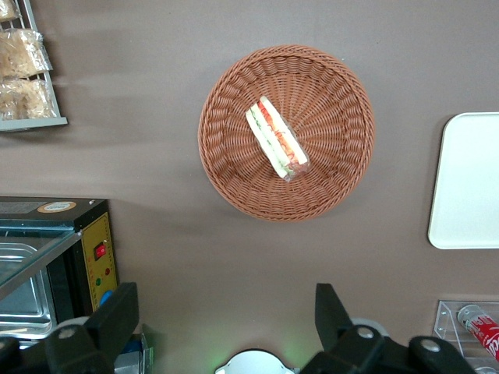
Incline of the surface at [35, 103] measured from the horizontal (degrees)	10°
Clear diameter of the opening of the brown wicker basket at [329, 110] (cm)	27.4 cm
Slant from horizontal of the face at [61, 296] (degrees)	12°
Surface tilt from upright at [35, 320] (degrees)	82°
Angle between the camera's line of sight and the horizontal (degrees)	74°
